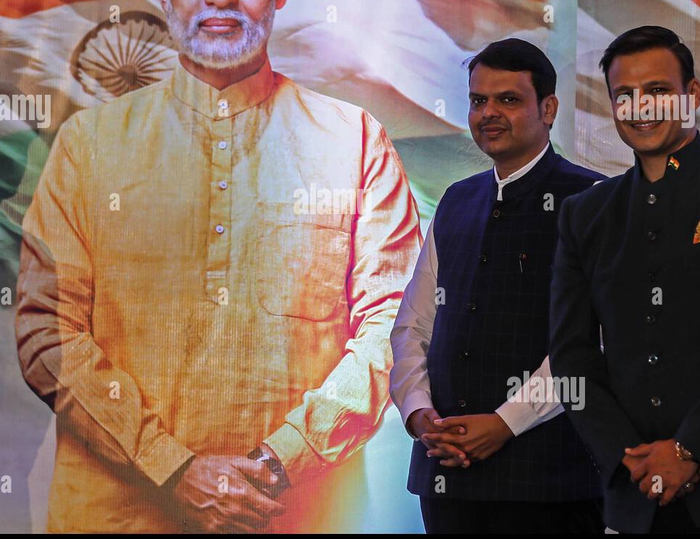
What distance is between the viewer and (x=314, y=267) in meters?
4.14

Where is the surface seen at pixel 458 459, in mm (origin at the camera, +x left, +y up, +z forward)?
(-358, -629, 3626)

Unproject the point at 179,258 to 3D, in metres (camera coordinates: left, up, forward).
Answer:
(0.65, 0.04, 4.14)

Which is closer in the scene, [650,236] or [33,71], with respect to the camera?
[650,236]

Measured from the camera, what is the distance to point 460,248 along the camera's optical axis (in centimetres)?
380

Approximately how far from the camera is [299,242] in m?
4.14

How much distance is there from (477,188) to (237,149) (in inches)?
37.4

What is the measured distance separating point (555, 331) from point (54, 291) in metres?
1.93

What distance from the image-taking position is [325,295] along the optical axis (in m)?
4.14

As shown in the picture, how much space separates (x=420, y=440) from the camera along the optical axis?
3.75 m

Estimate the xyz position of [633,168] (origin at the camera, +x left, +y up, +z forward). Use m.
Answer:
(-0.90, 0.32, 3.45)

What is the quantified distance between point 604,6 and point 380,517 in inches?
83.9

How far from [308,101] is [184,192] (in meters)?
0.60

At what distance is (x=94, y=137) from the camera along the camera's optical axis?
13.8 feet

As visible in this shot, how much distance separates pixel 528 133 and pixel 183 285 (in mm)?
1410

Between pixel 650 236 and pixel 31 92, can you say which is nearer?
pixel 650 236

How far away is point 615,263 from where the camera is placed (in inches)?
133

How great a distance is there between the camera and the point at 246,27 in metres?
4.19

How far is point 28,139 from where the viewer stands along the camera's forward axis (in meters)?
4.21

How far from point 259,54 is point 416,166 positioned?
0.75 m
